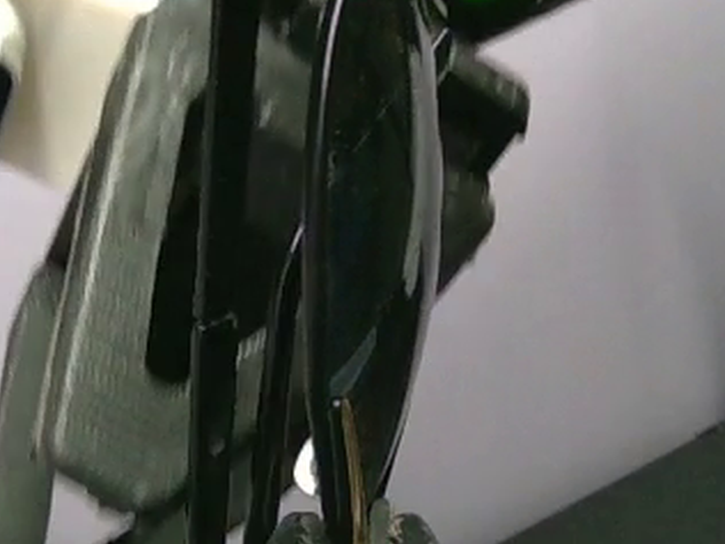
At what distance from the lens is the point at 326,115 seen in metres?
0.09

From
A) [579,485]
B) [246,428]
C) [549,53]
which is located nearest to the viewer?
[246,428]

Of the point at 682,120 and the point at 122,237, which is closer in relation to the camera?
the point at 122,237

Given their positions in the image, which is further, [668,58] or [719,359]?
[719,359]

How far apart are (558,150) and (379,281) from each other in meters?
0.65

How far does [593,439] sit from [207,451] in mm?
733

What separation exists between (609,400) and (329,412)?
0.73 m

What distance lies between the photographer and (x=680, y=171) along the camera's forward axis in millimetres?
724

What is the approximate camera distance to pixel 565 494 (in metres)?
0.81

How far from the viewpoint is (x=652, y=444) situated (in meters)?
0.80

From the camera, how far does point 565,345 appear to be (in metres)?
0.77

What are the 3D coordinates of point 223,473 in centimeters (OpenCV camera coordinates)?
(-1.7, 2.5, 11.1)

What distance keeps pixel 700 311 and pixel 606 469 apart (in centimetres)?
16.4

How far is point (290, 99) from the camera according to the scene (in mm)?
146

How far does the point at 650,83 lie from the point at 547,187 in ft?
0.37

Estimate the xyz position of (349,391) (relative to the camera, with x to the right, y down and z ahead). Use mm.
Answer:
(-1, 12, 92)

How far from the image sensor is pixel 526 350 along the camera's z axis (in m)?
0.77

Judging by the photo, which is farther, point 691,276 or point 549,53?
point 691,276

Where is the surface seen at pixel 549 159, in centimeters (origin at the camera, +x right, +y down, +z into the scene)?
(15.0, -9.0, 72.2)

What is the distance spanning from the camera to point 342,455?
0.293 feet

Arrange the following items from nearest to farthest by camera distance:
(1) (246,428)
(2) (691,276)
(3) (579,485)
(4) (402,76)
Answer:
1. (4) (402,76)
2. (1) (246,428)
3. (2) (691,276)
4. (3) (579,485)

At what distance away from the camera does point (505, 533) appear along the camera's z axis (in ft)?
2.72

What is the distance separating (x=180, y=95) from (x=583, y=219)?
0.64 metres
